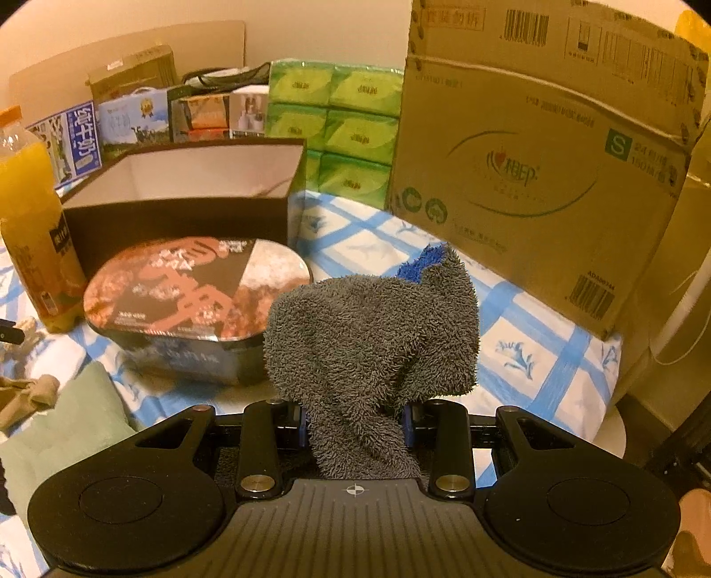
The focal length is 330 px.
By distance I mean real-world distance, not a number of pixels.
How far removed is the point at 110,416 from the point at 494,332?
38.5 cm

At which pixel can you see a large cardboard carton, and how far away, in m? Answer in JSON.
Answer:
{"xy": [542, 151], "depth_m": 0.313}

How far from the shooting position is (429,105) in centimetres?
39.9

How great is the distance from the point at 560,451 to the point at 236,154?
0.570 meters

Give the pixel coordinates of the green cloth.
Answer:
(58, 436)

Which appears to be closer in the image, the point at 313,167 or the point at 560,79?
the point at 560,79

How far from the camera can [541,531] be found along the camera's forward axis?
4.0cm

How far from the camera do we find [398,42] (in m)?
0.868

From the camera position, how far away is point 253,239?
30.7 cm

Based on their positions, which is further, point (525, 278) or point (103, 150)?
point (103, 150)

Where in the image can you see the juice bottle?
[31,222]

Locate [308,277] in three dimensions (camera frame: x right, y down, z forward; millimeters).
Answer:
(-38, -25, 269)

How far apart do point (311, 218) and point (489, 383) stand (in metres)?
0.365

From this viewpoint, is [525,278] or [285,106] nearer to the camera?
[525,278]

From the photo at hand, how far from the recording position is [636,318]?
1.195 ft

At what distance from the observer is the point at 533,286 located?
403mm

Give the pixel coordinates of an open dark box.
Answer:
(187, 196)

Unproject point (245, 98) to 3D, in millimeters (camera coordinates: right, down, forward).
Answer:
(-231, -440, 574)

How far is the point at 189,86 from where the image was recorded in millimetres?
707

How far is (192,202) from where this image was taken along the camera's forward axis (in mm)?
294

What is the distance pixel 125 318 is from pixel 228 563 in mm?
236

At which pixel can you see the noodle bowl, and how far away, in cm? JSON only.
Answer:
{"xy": [196, 303], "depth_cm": 23.3}

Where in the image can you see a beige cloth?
(27, 396)
